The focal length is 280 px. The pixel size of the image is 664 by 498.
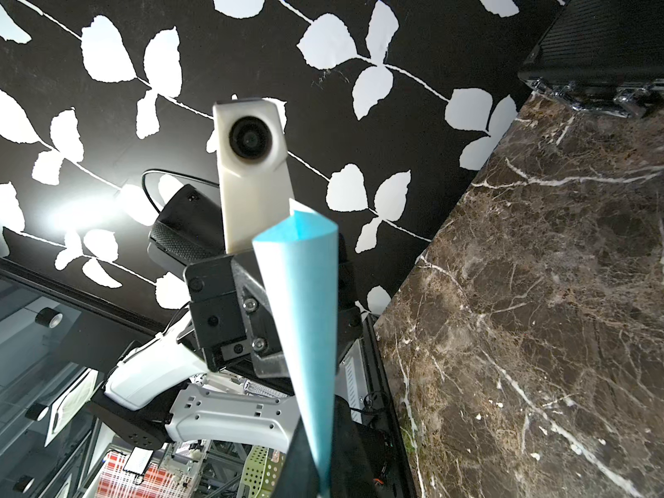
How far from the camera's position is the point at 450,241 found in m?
0.527

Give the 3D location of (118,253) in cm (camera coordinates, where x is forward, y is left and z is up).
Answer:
(63.3, 50.1, -1.0)

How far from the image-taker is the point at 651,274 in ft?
0.811

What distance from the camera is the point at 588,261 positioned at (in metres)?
0.296

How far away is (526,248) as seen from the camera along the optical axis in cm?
37.2

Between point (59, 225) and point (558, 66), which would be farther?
point (59, 225)

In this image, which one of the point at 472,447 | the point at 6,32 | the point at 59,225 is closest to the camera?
the point at 472,447

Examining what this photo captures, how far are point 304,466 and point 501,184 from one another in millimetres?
516

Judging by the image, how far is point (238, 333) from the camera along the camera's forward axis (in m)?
0.154

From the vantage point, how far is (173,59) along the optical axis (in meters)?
0.505

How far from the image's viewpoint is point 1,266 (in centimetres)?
61.2

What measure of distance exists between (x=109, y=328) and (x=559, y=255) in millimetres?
926

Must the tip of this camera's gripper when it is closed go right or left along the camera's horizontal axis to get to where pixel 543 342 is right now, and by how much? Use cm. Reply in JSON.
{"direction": "right", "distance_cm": 22.6}

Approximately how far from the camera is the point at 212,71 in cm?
51.5

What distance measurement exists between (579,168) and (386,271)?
1.290ft

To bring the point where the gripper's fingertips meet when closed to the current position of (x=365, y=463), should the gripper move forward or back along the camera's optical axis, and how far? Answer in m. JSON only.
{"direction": "back", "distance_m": 0.029}

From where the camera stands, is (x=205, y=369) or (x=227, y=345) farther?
(x=205, y=369)

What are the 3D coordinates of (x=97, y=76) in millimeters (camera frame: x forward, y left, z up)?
(507, 436, 298)

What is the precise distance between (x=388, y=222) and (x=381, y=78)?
0.264 m

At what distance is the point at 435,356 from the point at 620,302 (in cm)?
23.0

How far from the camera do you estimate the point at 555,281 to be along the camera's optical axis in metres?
0.318

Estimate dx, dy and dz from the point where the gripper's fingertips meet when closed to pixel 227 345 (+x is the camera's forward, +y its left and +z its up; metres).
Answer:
(0.062, 0.057, 0.002)

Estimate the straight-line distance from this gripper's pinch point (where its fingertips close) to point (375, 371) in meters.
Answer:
0.518

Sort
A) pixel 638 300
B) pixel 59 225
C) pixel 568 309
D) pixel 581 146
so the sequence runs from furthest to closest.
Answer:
pixel 59 225
pixel 581 146
pixel 568 309
pixel 638 300

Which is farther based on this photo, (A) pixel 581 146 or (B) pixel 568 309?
(A) pixel 581 146

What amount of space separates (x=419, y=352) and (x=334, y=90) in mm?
468

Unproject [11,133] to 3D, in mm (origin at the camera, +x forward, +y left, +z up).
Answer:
(530, 634, 214)
